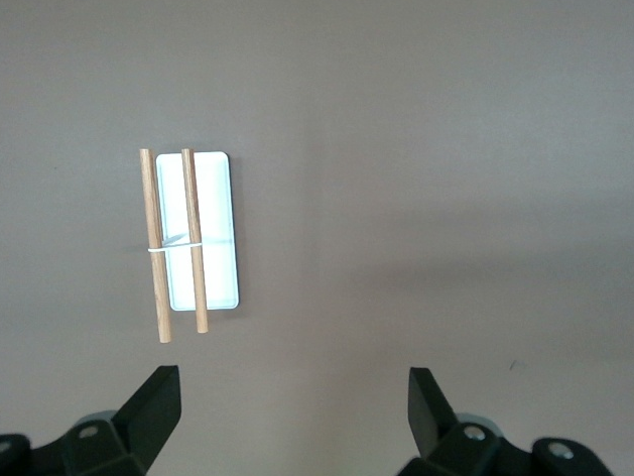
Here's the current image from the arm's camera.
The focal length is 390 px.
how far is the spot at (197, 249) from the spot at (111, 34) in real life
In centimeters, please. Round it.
34 centimeters
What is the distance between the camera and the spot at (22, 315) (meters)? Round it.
0.61 meters
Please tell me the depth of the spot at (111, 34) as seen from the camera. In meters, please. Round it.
0.56 meters
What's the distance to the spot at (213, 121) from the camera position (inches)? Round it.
23 inches
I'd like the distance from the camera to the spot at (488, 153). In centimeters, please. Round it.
59 centimeters
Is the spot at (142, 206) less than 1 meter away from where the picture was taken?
yes
